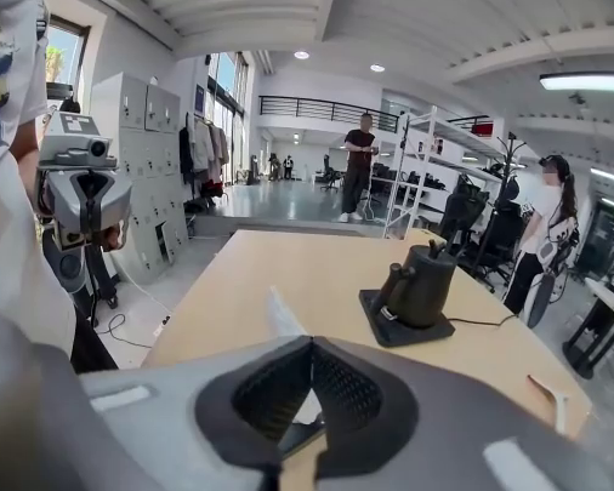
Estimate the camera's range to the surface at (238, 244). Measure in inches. 27.8 in
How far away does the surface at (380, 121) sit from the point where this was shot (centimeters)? 503.1 cm
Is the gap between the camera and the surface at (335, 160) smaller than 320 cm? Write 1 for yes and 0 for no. 0
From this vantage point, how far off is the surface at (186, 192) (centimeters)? 243.0 cm
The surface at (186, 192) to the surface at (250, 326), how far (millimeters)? 2856 mm
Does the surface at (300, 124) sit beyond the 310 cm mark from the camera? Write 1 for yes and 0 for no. 1
